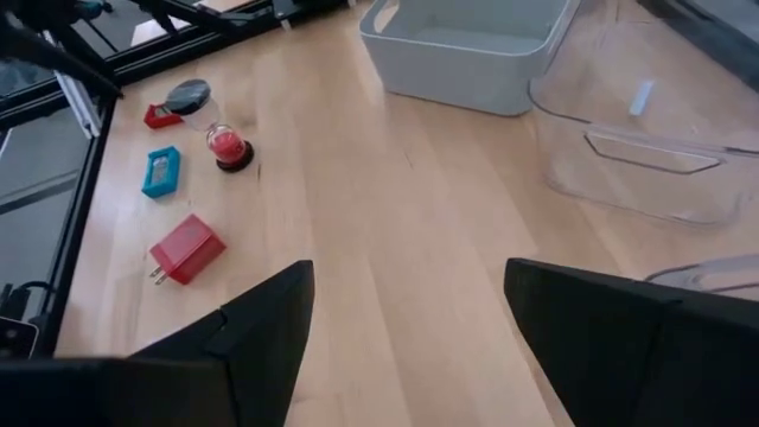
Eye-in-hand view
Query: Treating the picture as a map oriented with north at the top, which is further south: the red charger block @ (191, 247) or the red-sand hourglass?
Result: the red charger block
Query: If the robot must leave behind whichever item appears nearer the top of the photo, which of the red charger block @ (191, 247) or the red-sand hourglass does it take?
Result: the red charger block
